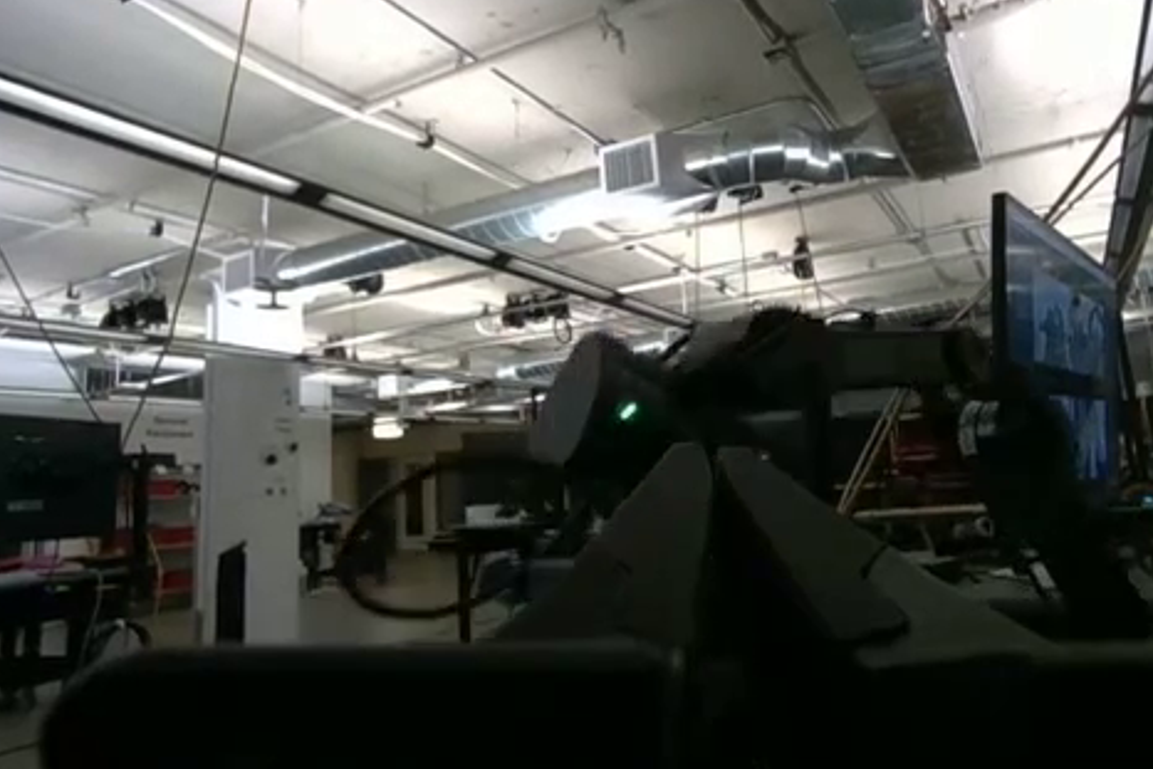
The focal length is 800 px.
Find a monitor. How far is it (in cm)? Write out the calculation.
Location: (3, 478)
Edge pixels: (6, 416), (6, 542)
Size in the image = 542 − 416 = 126 px
Physical size ≈ 32.2 cm
Distance from the camera = focal length × physical size / size in the image = 800 × 32.2 / 126 = 204.4 cm
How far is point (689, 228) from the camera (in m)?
4.63
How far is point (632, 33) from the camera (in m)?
2.98
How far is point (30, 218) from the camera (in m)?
3.90
